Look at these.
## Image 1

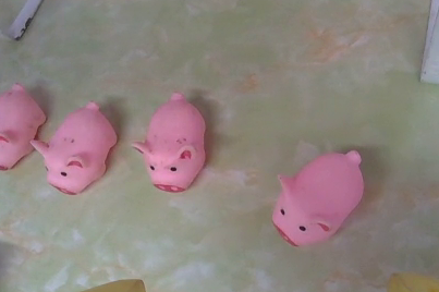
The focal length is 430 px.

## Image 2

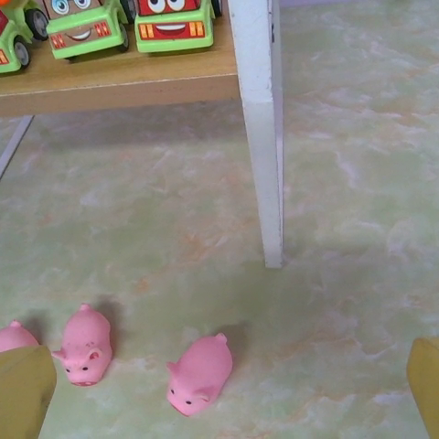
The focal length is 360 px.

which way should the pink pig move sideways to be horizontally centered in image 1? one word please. left
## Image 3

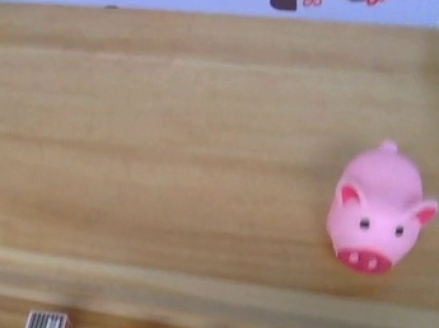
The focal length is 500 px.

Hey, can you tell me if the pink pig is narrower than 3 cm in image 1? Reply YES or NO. NO
